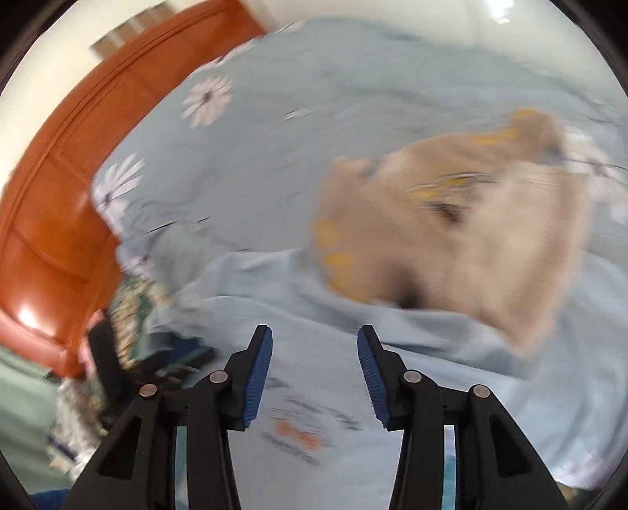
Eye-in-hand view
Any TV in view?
no
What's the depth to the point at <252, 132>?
Looking through the camera, the point at <252, 132> is about 50.6 cm away.
